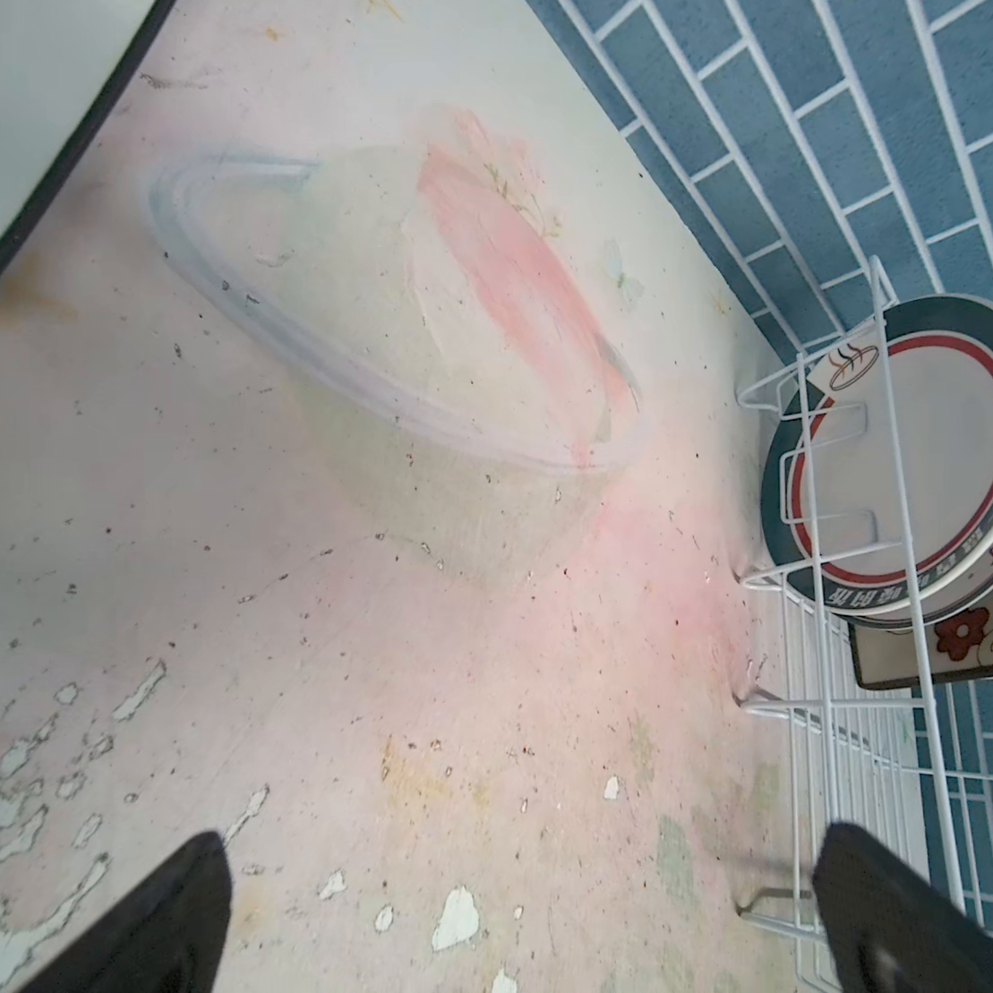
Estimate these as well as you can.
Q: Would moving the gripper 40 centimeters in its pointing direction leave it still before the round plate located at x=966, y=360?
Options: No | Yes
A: No
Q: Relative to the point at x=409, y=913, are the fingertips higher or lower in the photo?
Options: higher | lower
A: higher
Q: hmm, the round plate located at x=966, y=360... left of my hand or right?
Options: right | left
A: right
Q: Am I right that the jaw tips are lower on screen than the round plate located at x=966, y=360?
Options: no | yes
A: yes
